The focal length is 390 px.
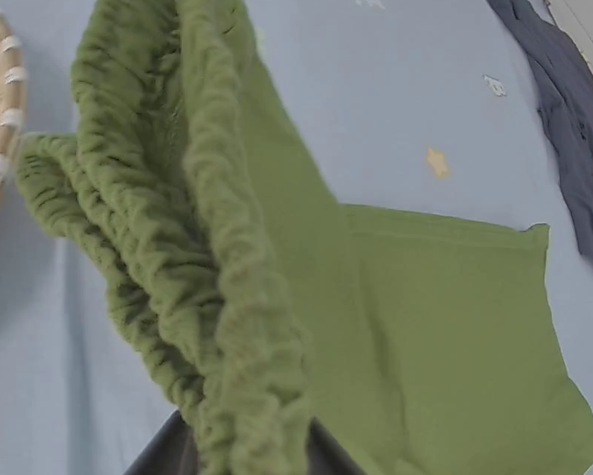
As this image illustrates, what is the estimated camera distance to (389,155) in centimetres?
36.3

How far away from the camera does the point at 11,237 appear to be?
0.197m

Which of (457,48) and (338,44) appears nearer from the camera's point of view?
(338,44)

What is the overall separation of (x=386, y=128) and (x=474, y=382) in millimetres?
244

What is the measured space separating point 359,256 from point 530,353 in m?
0.213

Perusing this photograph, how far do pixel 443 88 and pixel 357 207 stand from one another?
0.820 ft

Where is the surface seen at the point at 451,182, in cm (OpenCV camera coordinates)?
(16.2, -5.5, 39.1)

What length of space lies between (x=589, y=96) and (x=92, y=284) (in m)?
0.961

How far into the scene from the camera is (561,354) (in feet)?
1.204

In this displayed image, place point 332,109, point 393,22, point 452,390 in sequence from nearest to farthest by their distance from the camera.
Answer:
point 452,390
point 332,109
point 393,22

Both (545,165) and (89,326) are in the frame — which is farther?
(545,165)

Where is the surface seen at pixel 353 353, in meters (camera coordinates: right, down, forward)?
(0.039, 0.077, 0.256)

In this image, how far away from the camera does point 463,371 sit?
0.975 feet

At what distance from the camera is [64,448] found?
0.179m

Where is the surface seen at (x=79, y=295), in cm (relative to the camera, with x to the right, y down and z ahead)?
(-12.8, 3.7, 20.8)

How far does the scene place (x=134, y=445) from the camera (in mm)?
198

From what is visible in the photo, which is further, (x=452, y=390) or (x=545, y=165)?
(x=545, y=165)

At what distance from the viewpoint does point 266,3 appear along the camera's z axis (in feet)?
1.197

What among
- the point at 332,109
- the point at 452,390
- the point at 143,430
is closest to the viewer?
the point at 143,430

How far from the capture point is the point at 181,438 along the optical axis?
0.241ft

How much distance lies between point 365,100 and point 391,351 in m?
0.240

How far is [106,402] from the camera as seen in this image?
0.198 meters

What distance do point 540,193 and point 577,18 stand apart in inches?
30.06
